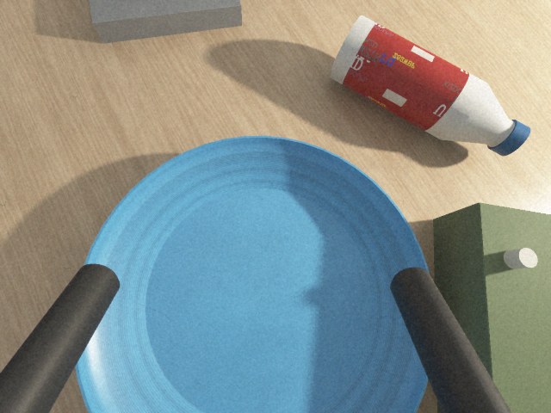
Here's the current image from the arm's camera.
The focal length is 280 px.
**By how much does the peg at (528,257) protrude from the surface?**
Roughly 0.5 inches.

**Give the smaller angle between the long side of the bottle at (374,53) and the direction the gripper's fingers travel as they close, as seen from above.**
Roughly 30 degrees.

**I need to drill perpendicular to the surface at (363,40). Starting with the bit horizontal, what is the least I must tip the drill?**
Roughly 65 degrees.

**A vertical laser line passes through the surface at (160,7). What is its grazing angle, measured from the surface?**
Roughly 90 degrees.

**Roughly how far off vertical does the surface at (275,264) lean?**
Roughly 90 degrees.

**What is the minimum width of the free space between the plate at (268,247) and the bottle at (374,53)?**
Roughly 3.1 inches.

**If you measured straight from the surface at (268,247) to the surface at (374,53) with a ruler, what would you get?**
Roughly 7.4 inches.

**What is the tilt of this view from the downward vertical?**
Roughly 17 degrees.

